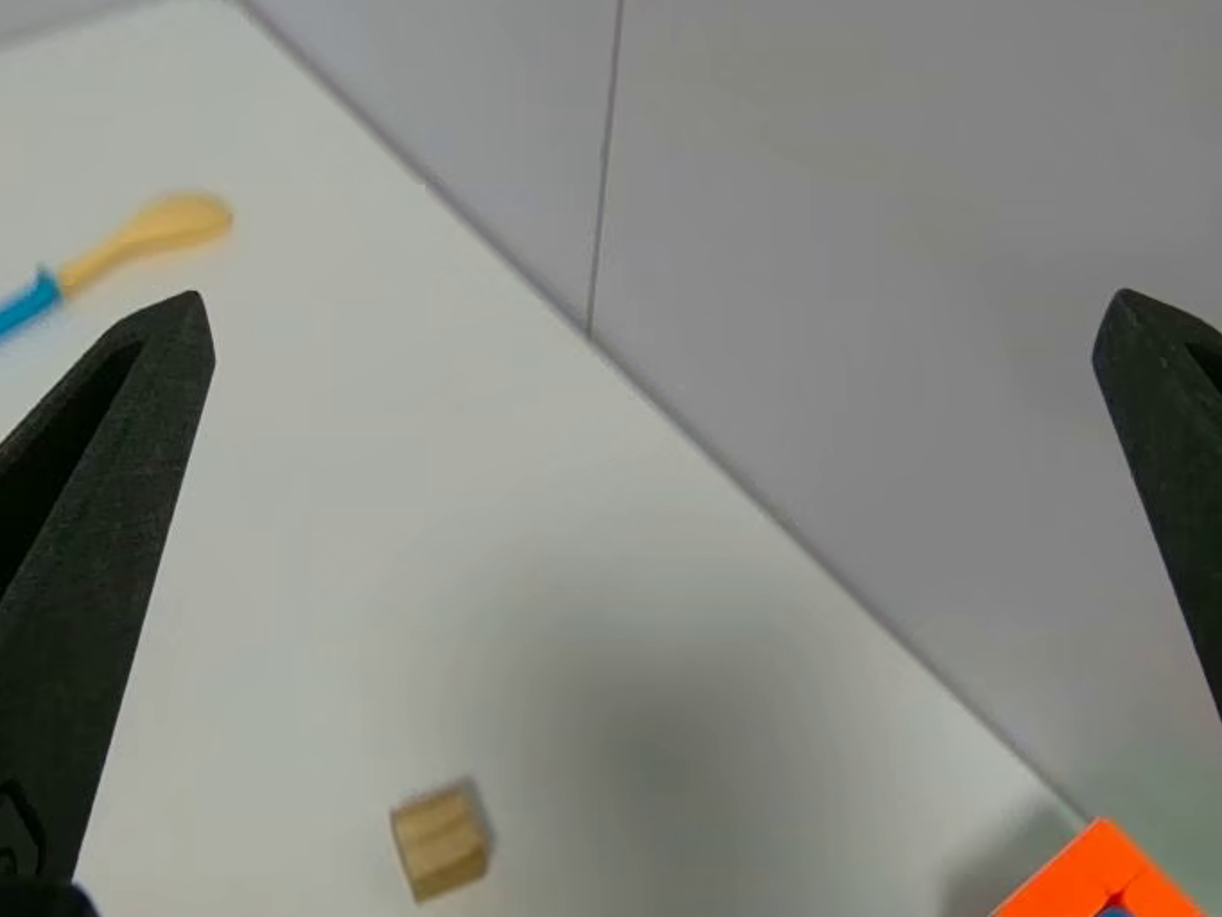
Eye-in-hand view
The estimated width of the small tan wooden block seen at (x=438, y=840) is 3.4 centimeters.
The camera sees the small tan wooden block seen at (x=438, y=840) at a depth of 41.4 centimeters.
